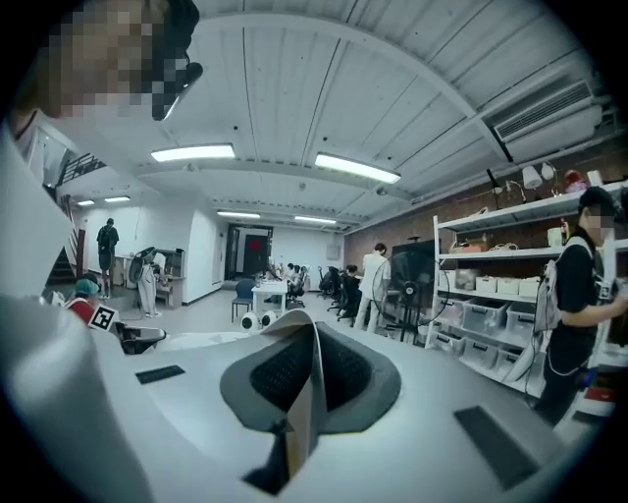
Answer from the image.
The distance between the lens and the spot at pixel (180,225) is 2.73 metres.
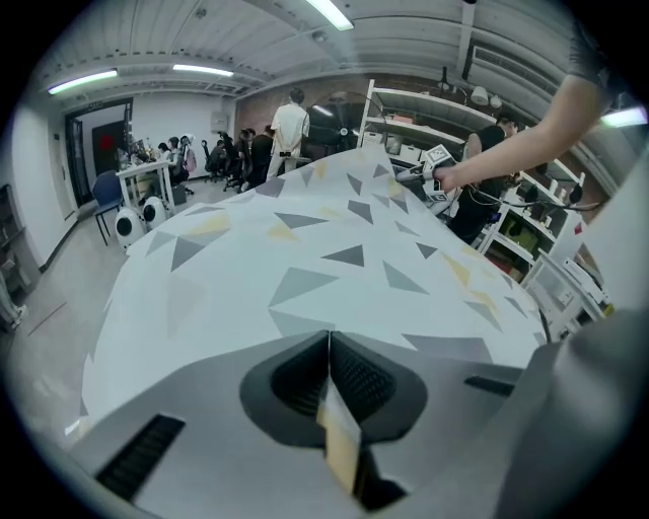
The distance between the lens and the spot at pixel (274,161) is 1.75 metres.
